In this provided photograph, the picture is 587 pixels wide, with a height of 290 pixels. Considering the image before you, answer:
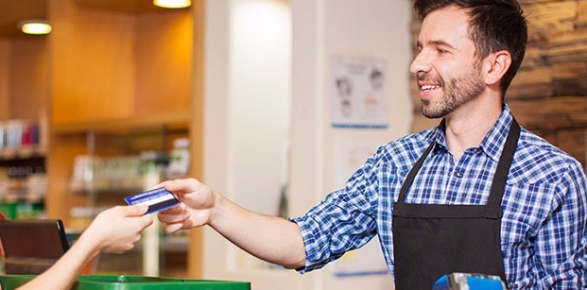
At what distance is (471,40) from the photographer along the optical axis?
269cm

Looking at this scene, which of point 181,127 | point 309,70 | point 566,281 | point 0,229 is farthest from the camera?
point 181,127

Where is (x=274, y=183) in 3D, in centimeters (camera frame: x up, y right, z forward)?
(-21, -10, 557)

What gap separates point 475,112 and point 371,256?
2.52 meters

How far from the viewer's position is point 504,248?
2.50 meters

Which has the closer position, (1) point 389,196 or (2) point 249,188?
(1) point 389,196

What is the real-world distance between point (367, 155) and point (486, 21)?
2443 millimetres

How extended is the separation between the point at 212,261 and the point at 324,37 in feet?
4.38

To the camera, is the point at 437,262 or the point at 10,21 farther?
the point at 10,21

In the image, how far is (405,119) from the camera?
207 inches

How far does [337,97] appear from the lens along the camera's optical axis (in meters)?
5.01

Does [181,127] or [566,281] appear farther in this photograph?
[181,127]

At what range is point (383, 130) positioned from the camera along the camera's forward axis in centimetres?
517

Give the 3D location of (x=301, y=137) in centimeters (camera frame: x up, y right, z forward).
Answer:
(4, 4, 501)

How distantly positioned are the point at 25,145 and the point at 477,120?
519 cm

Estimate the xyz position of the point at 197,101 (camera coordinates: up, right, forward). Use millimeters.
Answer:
(232, -514, 5513)

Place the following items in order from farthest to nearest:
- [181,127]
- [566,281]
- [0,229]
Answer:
[181,127], [0,229], [566,281]

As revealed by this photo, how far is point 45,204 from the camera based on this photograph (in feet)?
22.4

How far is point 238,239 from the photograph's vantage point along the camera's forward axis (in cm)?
277

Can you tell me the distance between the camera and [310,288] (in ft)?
16.2

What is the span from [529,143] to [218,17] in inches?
121

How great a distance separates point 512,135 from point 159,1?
160 inches

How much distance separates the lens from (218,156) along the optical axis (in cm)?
541
